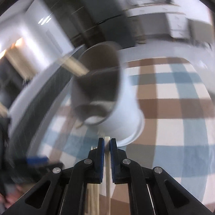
Work out how far point x=64, y=184 is from point x=132, y=59. Use cm. A rough figure will do.
147cm.
Could you check which is nearer to the camera, point x=187, y=82 or point x=36, y=41?
Point x=187, y=82.
Which of point x=64, y=184 and point x=103, y=34 is at the front, depth-wise?
Point x=64, y=184.
Of point x=162, y=35 and point x=132, y=59, which sits deeper in the scene?
Point x=162, y=35.
What depth would a depth sensor at the camera report for point x=135, y=151 in cm? A rough figure will do.
21cm.
